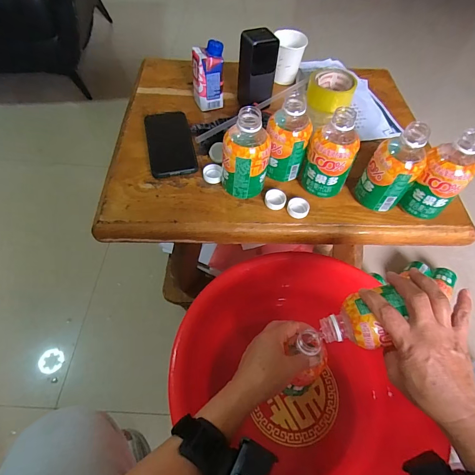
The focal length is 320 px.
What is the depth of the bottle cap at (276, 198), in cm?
48.8
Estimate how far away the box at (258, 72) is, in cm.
57.8
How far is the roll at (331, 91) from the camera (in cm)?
63.7
